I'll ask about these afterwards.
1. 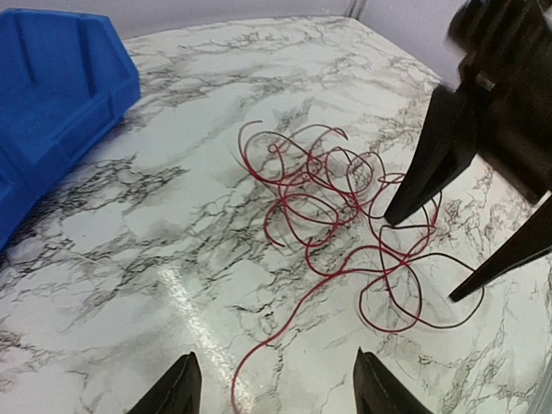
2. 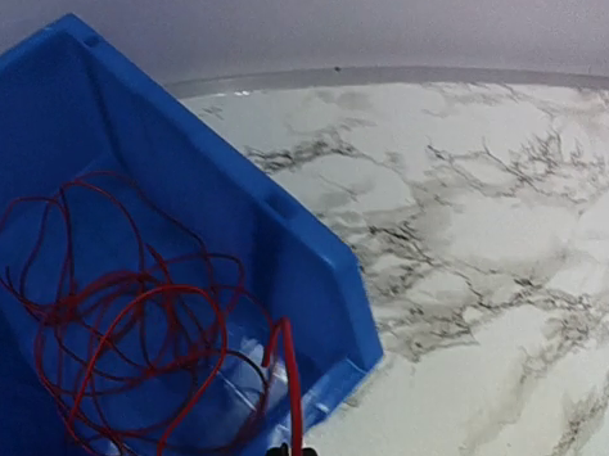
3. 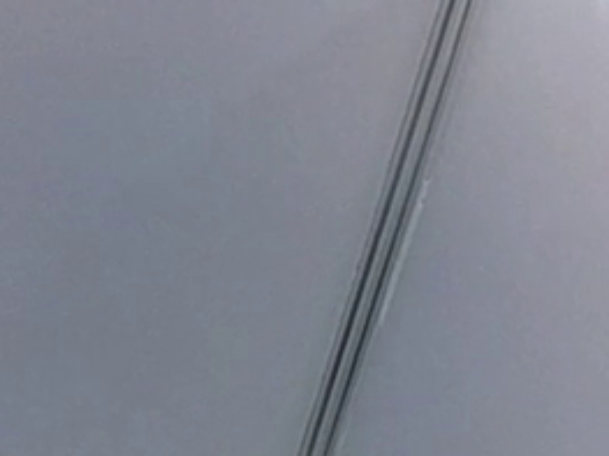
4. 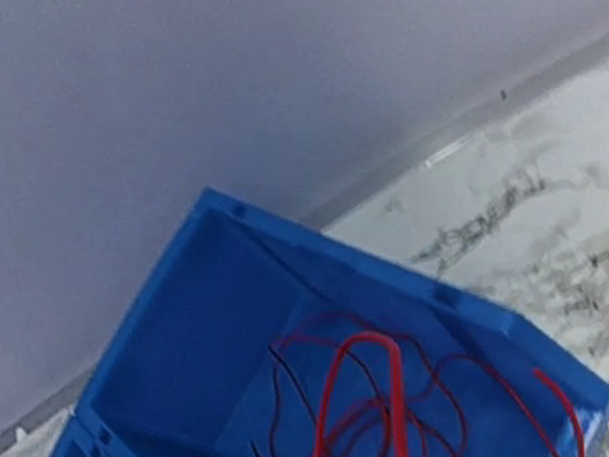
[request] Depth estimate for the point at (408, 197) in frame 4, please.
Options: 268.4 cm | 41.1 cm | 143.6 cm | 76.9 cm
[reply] 41.1 cm
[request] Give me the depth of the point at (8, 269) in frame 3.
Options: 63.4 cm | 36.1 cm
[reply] 63.4 cm
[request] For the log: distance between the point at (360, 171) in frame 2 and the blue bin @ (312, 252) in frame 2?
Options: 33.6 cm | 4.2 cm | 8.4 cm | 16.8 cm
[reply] 16.8 cm
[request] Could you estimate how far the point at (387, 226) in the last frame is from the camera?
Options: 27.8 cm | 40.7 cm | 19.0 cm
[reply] 40.7 cm
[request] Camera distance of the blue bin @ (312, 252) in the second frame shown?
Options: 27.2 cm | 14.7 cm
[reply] 14.7 cm
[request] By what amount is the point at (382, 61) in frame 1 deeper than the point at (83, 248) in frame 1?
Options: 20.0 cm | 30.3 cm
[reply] 30.3 cm
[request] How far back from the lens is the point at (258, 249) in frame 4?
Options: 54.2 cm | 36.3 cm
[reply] 36.3 cm
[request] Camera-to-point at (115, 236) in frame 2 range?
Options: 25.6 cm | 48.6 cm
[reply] 25.6 cm
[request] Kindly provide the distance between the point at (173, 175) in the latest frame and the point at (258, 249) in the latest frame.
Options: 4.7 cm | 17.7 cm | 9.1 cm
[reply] 9.1 cm
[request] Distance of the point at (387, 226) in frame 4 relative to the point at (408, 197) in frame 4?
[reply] 2.6 cm
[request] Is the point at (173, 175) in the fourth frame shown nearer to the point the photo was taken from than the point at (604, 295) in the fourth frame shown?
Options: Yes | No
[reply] No
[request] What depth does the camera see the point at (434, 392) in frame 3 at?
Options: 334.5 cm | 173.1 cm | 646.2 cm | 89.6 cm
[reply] 89.6 cm
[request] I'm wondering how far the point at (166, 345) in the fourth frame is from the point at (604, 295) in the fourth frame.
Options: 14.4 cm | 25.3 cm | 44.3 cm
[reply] 25.3 cm
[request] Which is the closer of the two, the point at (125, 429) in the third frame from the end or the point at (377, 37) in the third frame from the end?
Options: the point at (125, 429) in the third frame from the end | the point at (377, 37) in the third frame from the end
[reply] the point at (125, 429) in the third frame from the end
